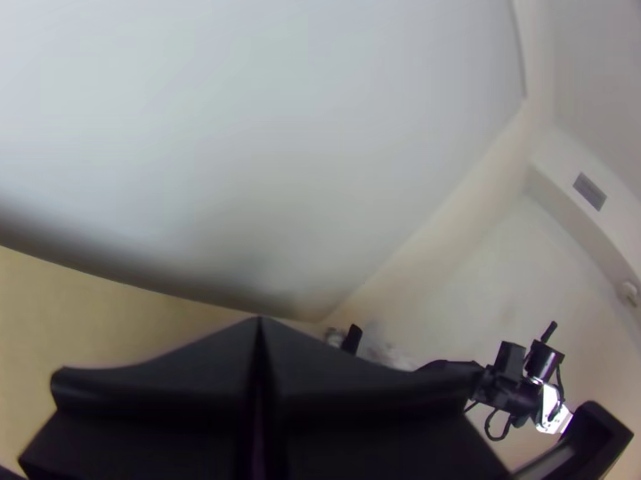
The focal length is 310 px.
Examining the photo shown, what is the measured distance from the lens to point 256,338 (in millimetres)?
78

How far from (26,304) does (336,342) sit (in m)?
0.64

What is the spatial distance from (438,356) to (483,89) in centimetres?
154.1

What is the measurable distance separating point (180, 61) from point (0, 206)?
1.355 ft

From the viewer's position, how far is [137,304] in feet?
1.18

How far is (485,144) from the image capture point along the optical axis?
1069mm

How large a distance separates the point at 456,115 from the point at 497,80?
27.9 cm

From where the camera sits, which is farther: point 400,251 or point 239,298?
point 400,251

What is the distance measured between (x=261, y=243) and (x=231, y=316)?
10.10 inches

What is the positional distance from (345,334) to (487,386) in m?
0.43

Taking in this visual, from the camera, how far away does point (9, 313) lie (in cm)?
18.0

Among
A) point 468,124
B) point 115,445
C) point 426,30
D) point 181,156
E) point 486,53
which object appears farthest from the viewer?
point 468,124

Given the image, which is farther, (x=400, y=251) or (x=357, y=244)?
(x=400, y=251)

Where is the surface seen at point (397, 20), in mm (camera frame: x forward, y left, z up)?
(526, -193, 466)

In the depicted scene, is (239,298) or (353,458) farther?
(239,298)

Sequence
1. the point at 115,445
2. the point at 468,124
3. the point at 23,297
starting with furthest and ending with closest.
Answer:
the point at 468,124
the point at 23,297
the point at 115,445

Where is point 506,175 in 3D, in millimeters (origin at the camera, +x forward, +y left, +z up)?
(1408, -1015, 338)

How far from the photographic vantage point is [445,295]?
1.86 metres

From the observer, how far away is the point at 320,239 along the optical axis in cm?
86.7

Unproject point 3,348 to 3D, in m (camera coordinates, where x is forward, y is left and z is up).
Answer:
(0.152, 0.284, -0.103)

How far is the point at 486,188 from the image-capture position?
1.33 m

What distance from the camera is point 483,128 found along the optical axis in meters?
0.99

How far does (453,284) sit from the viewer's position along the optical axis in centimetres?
185.3
